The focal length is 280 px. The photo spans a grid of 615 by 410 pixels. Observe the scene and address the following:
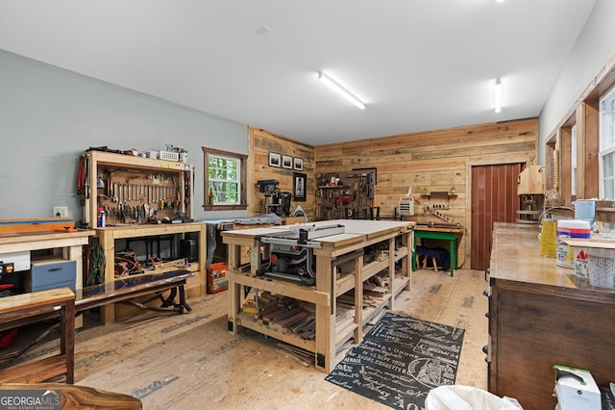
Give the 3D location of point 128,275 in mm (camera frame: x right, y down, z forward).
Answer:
(-2104, 829, 3291)

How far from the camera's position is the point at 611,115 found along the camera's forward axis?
6.91ft

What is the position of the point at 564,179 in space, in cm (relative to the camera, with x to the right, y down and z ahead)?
(273, -27, 297)

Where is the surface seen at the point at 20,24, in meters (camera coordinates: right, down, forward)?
(-2.41, -1.51, 2.36)

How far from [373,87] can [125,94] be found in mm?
3253

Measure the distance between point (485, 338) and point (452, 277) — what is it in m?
2.39

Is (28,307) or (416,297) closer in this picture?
(28,307)

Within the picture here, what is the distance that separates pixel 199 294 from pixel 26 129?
2.68m

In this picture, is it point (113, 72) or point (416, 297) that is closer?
point (113, 72)

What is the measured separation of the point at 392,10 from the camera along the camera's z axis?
7.24 feet

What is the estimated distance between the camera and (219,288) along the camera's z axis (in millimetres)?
4086

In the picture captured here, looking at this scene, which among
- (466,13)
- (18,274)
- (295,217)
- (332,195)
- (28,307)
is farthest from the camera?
(332,195)

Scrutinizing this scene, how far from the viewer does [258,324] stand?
2.56 metres

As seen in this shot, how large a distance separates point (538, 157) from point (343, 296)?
436 centimetres

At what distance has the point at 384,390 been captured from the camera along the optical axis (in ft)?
6.41

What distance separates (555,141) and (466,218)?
2.27 metres

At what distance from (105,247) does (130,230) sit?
0.29m

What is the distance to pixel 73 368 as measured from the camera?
197 cm

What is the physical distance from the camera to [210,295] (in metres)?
3.95

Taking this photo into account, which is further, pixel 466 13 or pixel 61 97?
pixel 61 97

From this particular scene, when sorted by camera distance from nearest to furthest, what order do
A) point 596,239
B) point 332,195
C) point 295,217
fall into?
point 596,239 → point 295,217 → point 332,195

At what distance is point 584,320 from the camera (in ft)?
3.65

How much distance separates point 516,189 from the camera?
5.10 m
